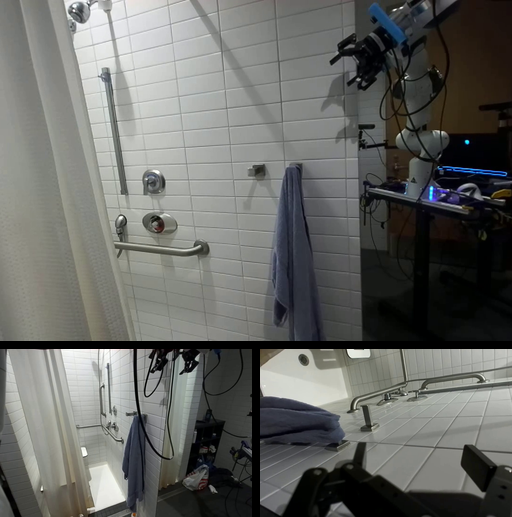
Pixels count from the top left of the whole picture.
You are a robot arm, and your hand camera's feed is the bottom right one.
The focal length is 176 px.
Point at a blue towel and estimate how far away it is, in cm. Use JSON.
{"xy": [286, 419], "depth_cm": 51.2}
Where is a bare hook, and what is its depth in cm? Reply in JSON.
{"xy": [368, 416], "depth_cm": 55.2}
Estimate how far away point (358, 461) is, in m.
0.12
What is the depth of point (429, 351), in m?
1.39
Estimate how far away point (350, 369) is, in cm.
191.3
